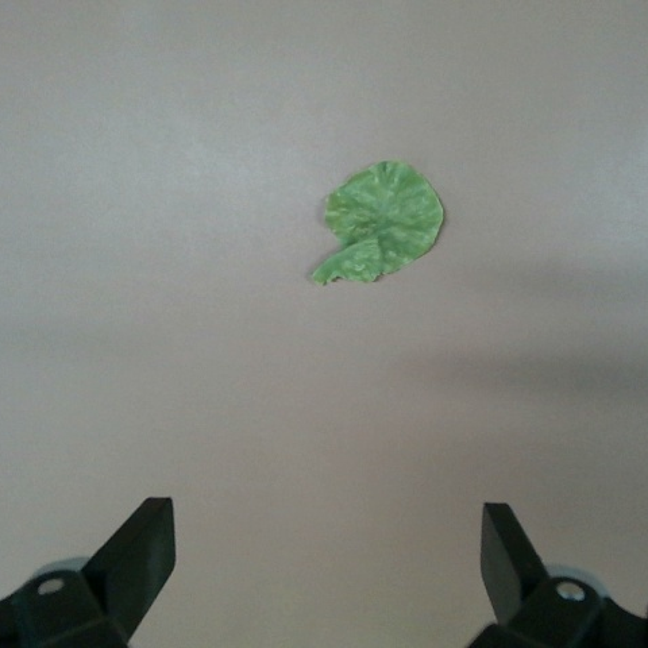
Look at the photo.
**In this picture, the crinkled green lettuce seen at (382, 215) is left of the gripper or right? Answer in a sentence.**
To line up with the crinkled green lettuce seen at (382, 215), the gripper must shift right.

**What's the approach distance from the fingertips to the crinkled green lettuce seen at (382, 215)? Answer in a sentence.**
Along the tool axis, the crinkled green lettuce seen at (382, 215) sits beyond the tool tip by 0.376 metres.

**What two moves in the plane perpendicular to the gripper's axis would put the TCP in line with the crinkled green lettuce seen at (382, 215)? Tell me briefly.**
Move 0.030 metres to the right and 0.145 metres up.

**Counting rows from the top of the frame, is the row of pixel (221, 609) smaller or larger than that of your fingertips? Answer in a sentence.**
The row number is larger for pixel (221, 609).

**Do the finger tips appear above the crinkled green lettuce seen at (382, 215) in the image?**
No.

